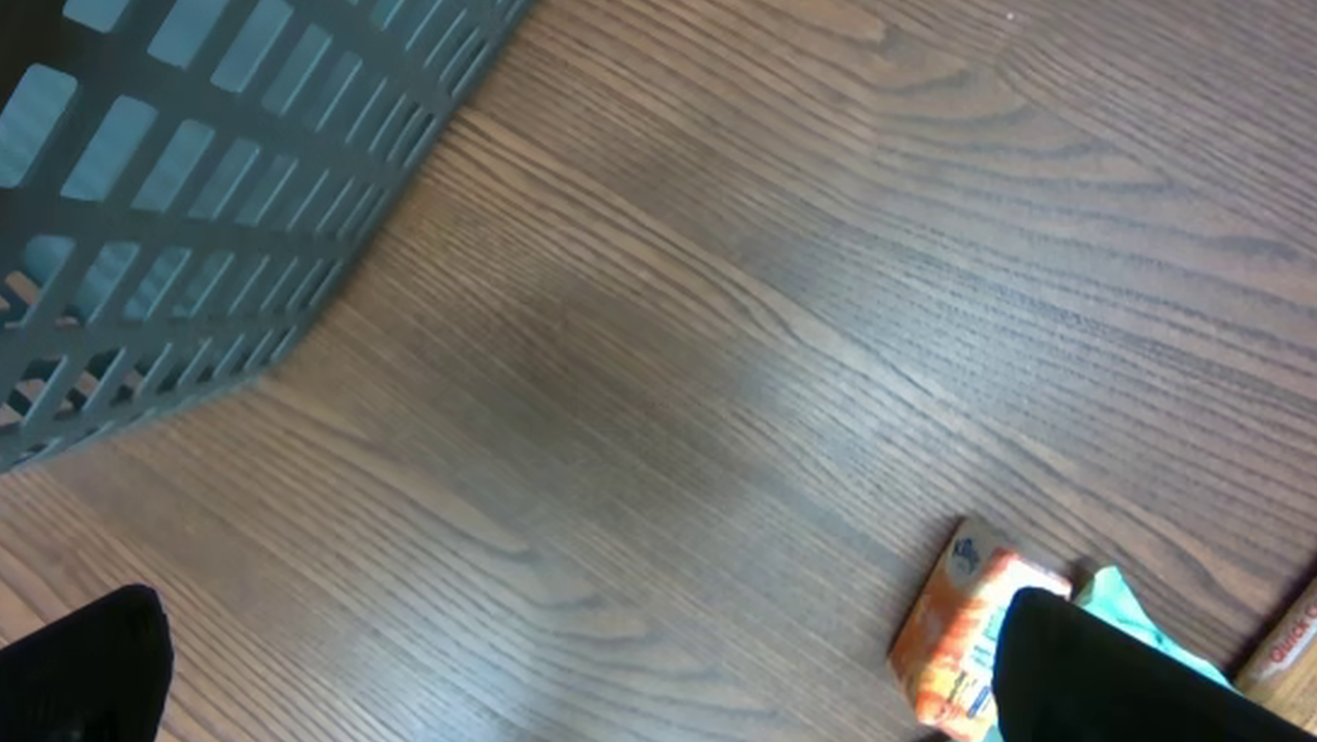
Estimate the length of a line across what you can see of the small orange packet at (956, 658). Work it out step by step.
Real size: about 7.4 cm
Edge pixels: (920, 722), (1016, 554)
Size in pixels = sqrt((1016 - 920)^2 + (722 - 554)^2) = 193 px
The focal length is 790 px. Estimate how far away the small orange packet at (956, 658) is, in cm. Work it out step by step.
Distance = focal length * real size / size in pixels = 790 * 7.4 / 193 = 30.3 cm
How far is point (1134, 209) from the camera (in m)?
0.324
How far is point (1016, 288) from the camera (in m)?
0.333
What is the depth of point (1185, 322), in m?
0.323
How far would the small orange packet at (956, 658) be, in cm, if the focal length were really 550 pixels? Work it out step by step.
Distance = focal length * real size / size in pixels = 550 * 7.4 / 193 = 21.1 cm
